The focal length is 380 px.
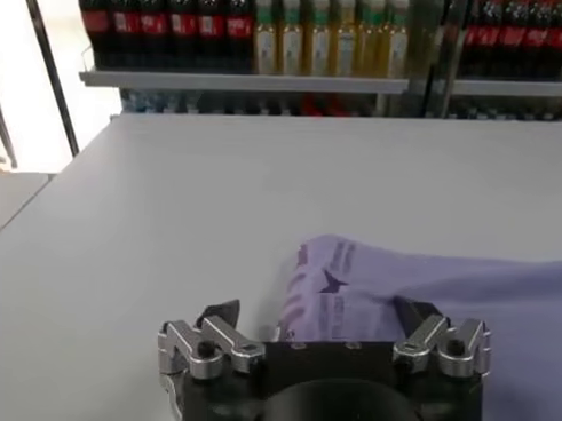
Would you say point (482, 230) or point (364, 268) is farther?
point (482, 230)

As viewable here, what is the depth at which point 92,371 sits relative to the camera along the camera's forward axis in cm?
21.0

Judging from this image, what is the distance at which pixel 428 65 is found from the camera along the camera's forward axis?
969 millimetres

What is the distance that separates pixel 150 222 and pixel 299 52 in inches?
32.41

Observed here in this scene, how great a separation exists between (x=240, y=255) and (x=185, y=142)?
0.230m

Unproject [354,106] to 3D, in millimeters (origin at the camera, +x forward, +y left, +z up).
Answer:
(1261, -247, 346)

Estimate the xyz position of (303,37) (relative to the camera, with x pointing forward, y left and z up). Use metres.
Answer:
(1.016, -0.063, 0.464)

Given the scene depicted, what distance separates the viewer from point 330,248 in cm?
28.6

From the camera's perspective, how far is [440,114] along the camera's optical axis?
100.3 cm

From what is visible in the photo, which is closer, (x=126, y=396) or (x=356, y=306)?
(x=126, y=396)

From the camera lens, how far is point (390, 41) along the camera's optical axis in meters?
1.014

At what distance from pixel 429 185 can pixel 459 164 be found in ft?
0.257

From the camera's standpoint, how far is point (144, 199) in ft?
1.183

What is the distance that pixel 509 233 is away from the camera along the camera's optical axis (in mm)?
329

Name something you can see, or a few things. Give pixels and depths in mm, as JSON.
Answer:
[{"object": "shirt", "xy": [479, 302], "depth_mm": 264}]

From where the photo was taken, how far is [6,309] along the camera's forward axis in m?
0.244

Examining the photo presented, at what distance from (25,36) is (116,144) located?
1.472 m

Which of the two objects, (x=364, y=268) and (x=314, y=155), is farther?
(x=314, y=155)
